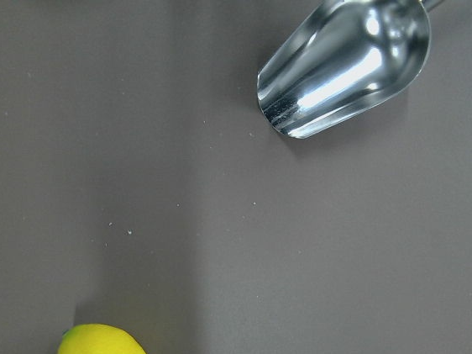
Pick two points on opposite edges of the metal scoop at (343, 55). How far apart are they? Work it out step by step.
Physical size ≈ 14.7 cm
Opposite edges: (258, 99), (426, 14)
Size in pixels = √((426 - 258)² + (99 - 14)²) = 188 px
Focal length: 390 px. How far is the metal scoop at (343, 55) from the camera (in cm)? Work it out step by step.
Distance from the camera = focal length · physical size / size in pixels = 390 · 14.7 / 188 = 30.5 cm
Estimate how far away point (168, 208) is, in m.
0.357
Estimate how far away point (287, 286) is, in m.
0.360
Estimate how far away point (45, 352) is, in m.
0.366
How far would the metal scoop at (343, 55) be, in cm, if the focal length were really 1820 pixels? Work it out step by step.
Distance from the camera = focal length · physical size / size in pixels = 1820 · 14.7 / 188 = 142.3 cm
